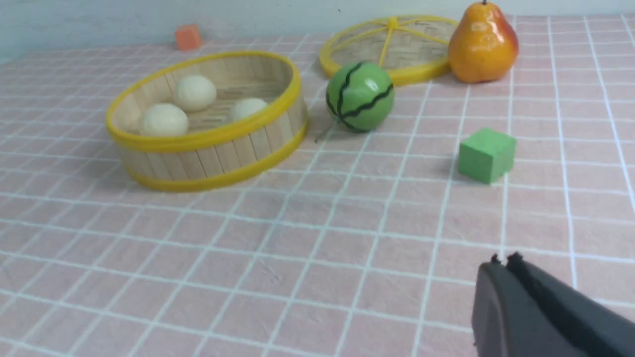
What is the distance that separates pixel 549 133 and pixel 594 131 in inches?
1.40

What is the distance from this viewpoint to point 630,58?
0.478m

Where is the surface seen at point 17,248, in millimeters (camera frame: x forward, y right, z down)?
(410, -273, 57)

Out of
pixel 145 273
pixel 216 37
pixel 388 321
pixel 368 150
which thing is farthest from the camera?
pixel 216 37

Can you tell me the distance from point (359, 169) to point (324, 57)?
245 millimetres

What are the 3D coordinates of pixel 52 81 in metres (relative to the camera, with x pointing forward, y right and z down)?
(0.733, -0.430, -0.169)

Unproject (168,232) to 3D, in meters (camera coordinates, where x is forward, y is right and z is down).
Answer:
(0.393, -0.130, 0.041)

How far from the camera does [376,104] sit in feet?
1.468

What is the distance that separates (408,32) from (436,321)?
423mm

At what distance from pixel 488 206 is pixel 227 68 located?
345 millimetres

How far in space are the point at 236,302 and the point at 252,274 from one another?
2.5 cm

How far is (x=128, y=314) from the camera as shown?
12.95 inches

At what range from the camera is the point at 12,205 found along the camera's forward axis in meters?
0.464

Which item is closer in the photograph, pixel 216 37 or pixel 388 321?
pixel 388 321

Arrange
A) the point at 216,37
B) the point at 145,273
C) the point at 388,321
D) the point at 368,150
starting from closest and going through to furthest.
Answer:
1. the point at 388,321
2. the point at 145,273
3. the point at 368,150
4. the point at 216,37

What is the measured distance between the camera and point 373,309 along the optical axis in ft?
0.971

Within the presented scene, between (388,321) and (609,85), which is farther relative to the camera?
(609,85)

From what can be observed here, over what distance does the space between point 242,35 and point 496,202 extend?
1.818 ft

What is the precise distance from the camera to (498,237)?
32.3 centimetres

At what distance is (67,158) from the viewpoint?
20.33 inches

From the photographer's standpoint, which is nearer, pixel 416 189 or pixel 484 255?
pixel 484 255

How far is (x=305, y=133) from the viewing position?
47.8 centimetres

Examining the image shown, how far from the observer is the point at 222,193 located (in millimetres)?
423
